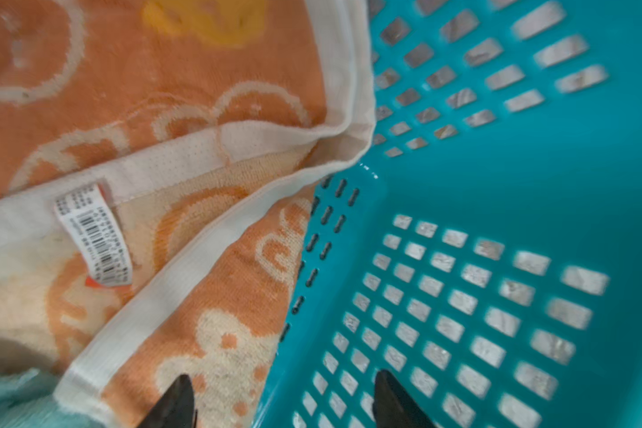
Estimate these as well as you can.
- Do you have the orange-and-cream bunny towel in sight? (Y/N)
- Y
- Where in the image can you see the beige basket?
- I don't see any beige basket in this image.
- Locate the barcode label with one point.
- (93, 234)
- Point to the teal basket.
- (557, 202)
